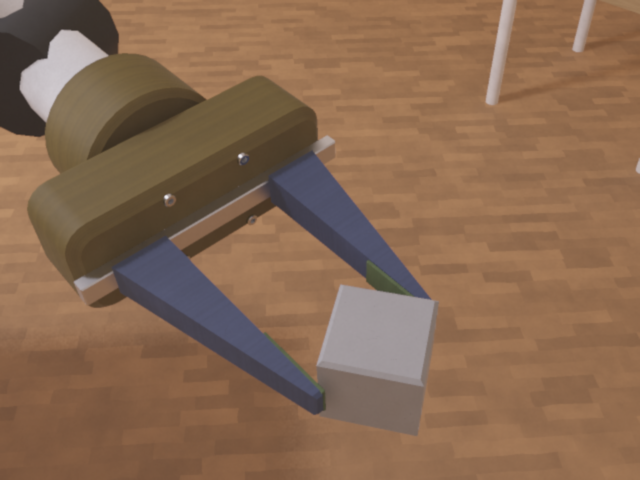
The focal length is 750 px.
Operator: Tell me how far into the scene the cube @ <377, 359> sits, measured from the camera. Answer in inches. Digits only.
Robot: 8.9
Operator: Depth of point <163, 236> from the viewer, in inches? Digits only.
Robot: 11.1
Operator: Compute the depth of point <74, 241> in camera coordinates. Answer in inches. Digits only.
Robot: 10.3
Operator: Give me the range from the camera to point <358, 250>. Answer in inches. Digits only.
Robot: 10.7
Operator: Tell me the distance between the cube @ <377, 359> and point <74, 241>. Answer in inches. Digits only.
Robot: 4.5
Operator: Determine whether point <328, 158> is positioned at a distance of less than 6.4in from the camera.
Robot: No
